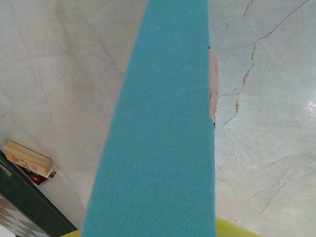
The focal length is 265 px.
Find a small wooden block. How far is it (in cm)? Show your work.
Location: (28, 158)
Edges: (3, 148), (54, 171)
Apparent size = sqrt((54 - 3)^2 + (171 - 148)^2) = 56 px
Real size ≈ 6.8 cm
Distance from the camera = focal length * real size / apparent size = 265 * 6.8 / 56 = 32.2 cm
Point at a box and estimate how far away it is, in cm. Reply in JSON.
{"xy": [162, 136], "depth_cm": 7.3}
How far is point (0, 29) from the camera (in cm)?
20.0
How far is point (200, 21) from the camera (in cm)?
10.9
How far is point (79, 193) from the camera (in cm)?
38.7
